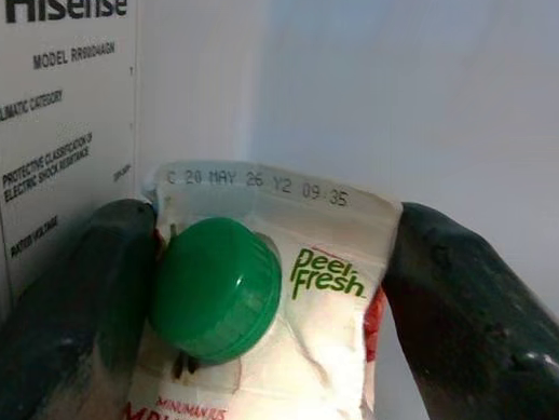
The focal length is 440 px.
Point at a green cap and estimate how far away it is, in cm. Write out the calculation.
Position in the image: (215, 302)
Opposite edges: (185, 352), (247, 229)
Size in the image = √((247 − 185)² + (352 − 229)²) = 138 px
Actual size ≈ 2.5 cm
Depth = focal length × actual size ÷ size in the image = 440 × 2.5 ÷ 138 = 8.0 cm
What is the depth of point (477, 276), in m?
0.066
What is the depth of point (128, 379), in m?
0.079
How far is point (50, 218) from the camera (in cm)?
8.8
